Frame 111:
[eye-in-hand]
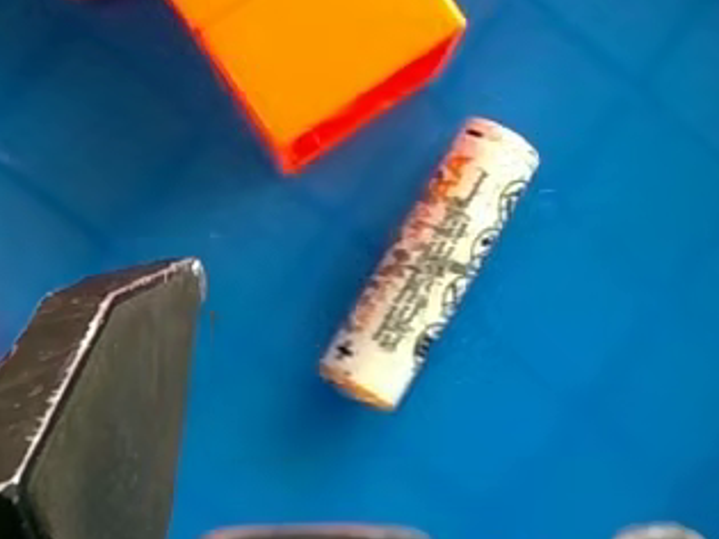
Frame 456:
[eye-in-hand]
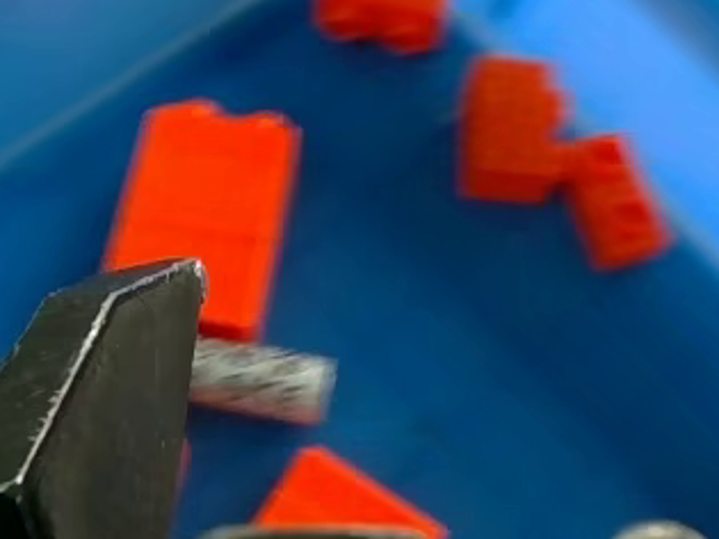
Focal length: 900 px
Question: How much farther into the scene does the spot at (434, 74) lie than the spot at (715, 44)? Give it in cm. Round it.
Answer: 5 centimeters

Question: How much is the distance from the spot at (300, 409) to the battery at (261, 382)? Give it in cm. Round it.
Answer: 1 centimeter

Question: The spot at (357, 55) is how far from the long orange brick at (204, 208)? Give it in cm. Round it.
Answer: 6 centimeters

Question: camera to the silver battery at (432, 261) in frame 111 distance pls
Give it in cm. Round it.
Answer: 14 centimeters

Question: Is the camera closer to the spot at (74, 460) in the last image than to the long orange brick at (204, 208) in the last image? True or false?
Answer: true

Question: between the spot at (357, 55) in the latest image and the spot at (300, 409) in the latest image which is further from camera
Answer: the spot at (357, 55) in the latest image

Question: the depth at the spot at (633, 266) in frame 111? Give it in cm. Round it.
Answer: 15 centimeters

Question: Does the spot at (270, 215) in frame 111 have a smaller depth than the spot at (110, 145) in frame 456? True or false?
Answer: true

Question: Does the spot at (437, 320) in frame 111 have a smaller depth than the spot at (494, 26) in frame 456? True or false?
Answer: true

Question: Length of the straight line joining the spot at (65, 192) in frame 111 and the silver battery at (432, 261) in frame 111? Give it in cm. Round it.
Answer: 6 centimeters

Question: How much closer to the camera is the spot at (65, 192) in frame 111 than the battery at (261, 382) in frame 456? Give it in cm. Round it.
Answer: 3 centimeters

